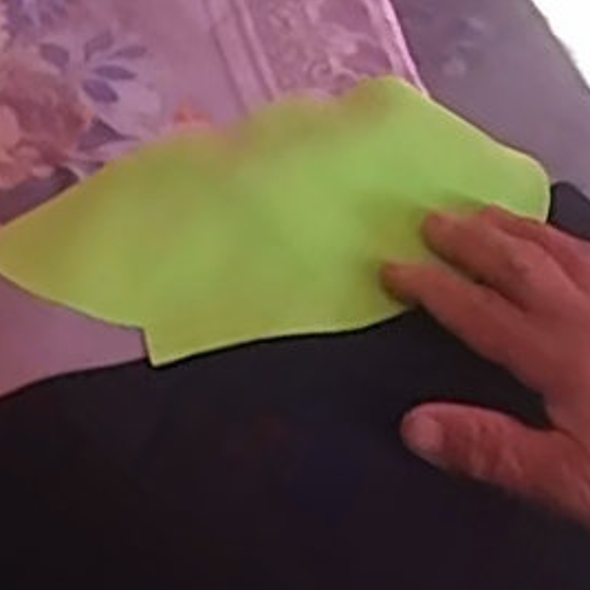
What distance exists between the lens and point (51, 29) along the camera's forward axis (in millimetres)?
977

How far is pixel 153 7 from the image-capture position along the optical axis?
38.94 inches

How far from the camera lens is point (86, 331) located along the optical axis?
42.0cm

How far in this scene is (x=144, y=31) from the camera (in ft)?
3.158

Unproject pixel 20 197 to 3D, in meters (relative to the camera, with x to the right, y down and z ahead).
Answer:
(-0.186, -0.067, 0.856)

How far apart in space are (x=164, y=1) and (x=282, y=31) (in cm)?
10.1

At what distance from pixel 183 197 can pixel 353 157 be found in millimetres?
65

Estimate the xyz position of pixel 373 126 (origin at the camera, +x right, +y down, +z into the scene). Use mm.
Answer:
(30, -65, 481)

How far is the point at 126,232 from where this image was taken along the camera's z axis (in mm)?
447

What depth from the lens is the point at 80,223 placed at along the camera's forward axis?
447 millimetres

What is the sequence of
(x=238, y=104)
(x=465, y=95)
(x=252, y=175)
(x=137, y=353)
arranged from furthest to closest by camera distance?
(x=465, y=95) → (x=238, y=104) → (x=252, y=175) → (x=137, y=353)

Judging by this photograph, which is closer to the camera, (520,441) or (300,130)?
(520,441)

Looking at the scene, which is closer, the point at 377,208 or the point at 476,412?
the point at 476,412

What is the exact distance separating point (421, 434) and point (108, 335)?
10.9 cm

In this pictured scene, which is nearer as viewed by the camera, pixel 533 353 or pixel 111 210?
pixel 533 353

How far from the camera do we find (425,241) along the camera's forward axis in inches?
17.62

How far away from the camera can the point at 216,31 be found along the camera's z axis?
0.981m

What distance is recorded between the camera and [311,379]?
416 millimetres

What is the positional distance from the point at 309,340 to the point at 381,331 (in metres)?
0.026

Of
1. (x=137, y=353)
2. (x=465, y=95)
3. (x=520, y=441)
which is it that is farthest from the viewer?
(x=465, y=95)

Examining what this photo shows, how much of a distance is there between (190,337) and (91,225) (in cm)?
5.9

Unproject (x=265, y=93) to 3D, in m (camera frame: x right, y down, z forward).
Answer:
(-0.022, -0.149, 0.930)

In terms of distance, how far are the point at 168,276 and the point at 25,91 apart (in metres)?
0.529
